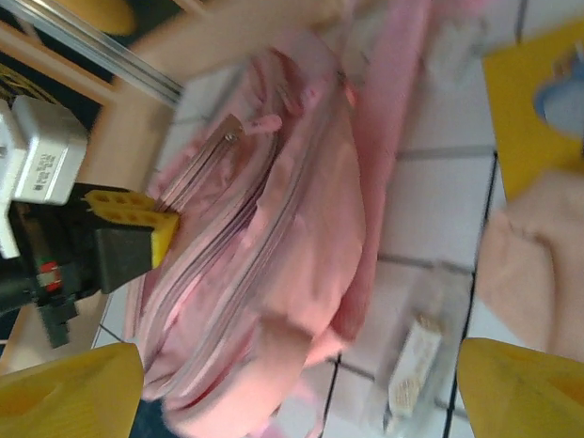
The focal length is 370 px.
Prompt: Less than 0.14 m between the lens and the point at (192, 361)?
Response: no

Prompt: Depth comparison between the point at (537, 127) and the point at (260, 25): which is farther?
Response: the point at (260, 25)

Prompt: How far are the point at (518, 382) and the point at (260, 25) from each other?
Response: 0.568 m

Prompt: What's the depth to the point at (160, 149)?
Response: 0.794 m

Prompt: What is the distance between the camera and the point at (28, 25)?
Response: 0.620 m

Prompt: Work out which of the point at (71, 282) and the point at (518, 382) is closer to the camera.
Response: the point at (518, 382)

